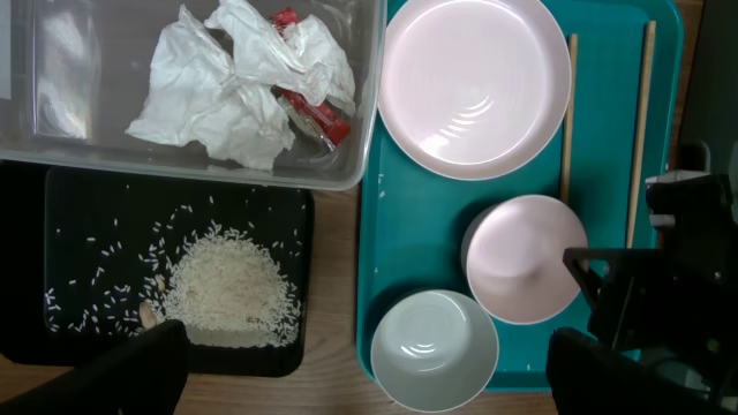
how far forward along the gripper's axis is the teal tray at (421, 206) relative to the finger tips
26.9 cm
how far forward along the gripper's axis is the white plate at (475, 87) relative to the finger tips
30.6 cm
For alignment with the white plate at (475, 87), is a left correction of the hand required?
nope
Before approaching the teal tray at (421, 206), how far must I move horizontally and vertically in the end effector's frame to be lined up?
right 5.2 cm / down 9.2 cm
